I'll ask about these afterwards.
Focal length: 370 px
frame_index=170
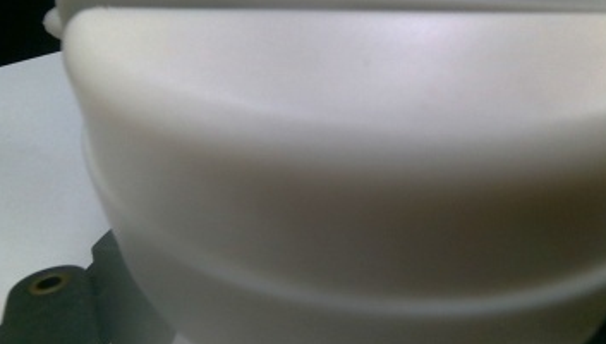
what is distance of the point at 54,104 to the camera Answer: 11.5 in
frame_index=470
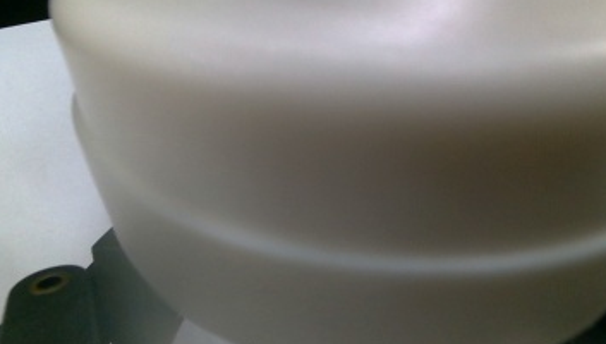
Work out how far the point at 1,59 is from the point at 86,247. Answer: 9.1 in
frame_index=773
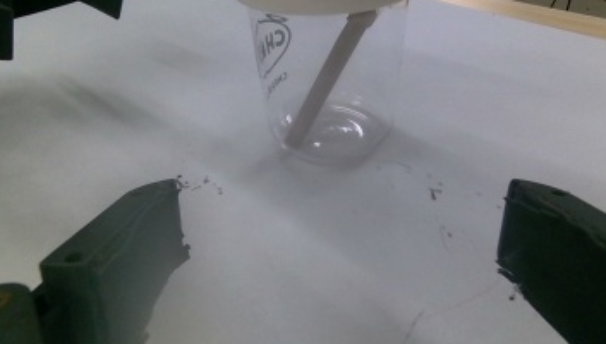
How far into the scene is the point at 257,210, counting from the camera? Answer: 7.2 in
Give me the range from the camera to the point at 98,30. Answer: 14.5 in
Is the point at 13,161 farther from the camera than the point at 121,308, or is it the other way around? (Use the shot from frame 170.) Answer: The point at 13,161
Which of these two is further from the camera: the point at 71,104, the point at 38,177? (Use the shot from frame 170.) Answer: The point at 71,104
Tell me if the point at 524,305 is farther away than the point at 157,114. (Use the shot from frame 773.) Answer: No
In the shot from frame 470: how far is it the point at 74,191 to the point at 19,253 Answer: 1.5 in
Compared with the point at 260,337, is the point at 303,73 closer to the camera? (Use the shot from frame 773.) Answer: No
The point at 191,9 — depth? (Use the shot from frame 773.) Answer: 15.6 in
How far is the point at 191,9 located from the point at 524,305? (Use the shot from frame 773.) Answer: 15.6 in
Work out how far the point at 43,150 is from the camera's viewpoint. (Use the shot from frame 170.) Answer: 9.6 in
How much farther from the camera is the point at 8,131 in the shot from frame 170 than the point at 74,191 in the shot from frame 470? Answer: 3.2 in
